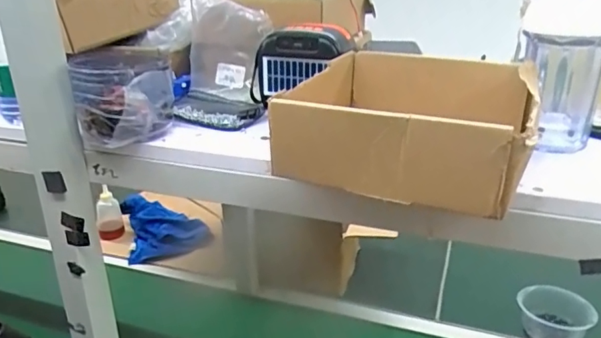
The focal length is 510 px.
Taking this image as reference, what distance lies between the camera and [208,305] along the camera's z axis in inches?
47.13

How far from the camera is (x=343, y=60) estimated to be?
1.779ft

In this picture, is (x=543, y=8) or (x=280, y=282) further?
(x=280, y=282)

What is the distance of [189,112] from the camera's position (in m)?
0.651

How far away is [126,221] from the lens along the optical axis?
146.1 centimetres

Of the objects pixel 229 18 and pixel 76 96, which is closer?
pixel 76 96

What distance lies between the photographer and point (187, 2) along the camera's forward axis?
754 mm

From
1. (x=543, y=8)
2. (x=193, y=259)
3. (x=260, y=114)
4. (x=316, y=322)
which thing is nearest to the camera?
(x=543, y=8)

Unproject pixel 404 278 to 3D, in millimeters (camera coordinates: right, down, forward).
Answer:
(255, 268, 1239)

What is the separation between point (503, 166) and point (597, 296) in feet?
2.632

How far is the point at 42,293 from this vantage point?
140.7cm

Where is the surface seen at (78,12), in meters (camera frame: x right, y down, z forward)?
(-0.317, -0.222, 0.721)

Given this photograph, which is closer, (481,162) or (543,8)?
(481,162)

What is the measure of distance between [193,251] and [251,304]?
235 millimetres

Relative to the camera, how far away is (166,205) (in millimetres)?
1479

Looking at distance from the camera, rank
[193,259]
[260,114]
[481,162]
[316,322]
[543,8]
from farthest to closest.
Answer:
1. [193,259]
2. [316,322]
3. [260,114]
4. [543,8]
5. [481,162]

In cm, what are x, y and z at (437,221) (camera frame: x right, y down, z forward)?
(11.7, 4.4, 42.9)

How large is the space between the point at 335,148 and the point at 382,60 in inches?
7.97

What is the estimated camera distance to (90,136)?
56.7 cm

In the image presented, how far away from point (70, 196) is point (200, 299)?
2.259ft

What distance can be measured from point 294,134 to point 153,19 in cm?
47.2

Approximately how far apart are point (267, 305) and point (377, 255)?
0.318 m

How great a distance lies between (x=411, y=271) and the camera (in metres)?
1.236
